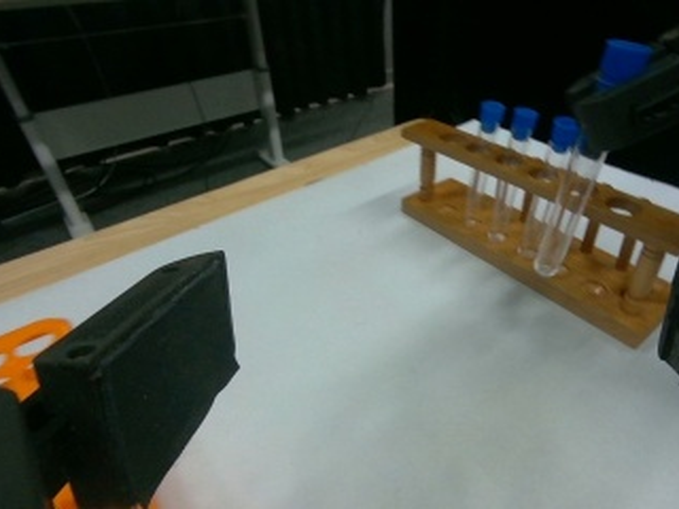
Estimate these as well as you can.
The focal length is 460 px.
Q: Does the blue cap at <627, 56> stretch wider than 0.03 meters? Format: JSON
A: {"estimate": false}
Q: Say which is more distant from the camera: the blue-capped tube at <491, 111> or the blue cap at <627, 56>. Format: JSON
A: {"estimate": "blue-capped tube"}
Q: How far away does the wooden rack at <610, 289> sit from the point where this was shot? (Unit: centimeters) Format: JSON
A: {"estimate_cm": 33.6}
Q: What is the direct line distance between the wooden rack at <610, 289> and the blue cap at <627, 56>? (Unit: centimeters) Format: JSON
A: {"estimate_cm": 19.8}
